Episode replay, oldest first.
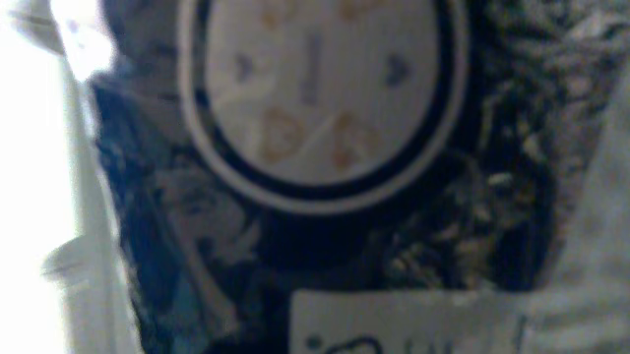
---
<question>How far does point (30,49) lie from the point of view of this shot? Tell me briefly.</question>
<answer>19.9 centimeters or so.</answer>
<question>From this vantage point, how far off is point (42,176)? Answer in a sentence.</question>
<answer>The camera is 21.6 centimeters from point (42,176).</answer>
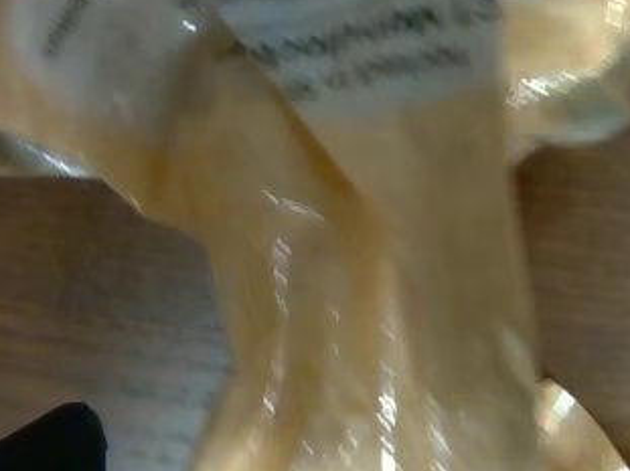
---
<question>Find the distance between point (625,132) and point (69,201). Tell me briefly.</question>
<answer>approx 10.7 centimeters</answer>
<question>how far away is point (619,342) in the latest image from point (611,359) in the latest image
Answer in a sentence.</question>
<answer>My estimate is 0.4 centimeters.</answer>
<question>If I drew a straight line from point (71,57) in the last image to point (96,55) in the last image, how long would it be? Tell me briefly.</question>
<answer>About 0.4 centimeters apart.</answer>
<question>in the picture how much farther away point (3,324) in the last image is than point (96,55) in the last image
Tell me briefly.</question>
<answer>Something like 3.5 centimeters.</answer>
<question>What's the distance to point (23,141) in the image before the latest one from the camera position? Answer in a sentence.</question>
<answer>It's 20.4 centimeters away.</answer>
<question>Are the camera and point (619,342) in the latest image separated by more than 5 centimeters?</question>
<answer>Yes</answer>
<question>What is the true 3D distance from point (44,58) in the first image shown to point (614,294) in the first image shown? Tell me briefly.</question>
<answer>Roughly 39.6 centimeters in a straight line.</answer>
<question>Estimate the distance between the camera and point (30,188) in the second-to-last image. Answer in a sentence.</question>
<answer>The camera is 21.2 centimeters from point (30,188) in the second-to-last image.</answer>
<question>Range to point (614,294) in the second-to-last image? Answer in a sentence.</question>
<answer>Point (614,294) in the second-to-last image sits about 20.3 centimeters away.</answer>
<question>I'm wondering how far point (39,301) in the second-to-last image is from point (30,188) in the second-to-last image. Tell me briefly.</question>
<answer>Looks like 8.2 centimeters.</answer>
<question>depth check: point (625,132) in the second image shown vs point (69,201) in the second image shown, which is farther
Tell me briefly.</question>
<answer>Looks like point (69,201) in the second image shown.</answer>
